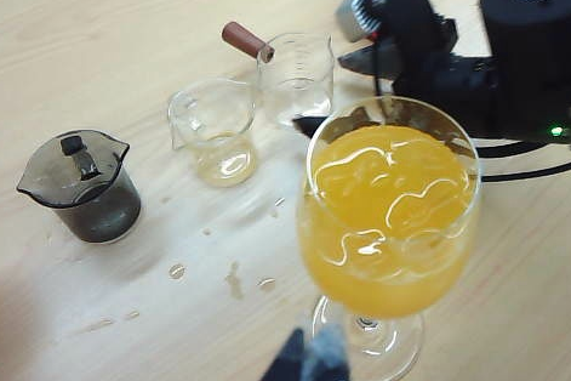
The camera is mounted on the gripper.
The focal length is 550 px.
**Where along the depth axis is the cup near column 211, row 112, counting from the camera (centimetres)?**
It's about 46.3 centimetres away.

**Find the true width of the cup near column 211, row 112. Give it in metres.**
Just about 0.062 metres.

